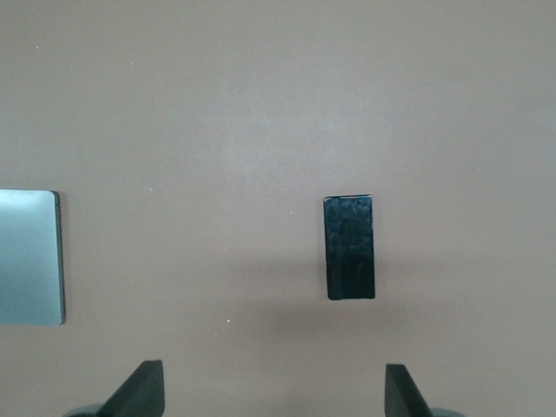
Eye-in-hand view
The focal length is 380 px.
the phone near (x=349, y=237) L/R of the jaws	Right
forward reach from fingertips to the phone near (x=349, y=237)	40 cm
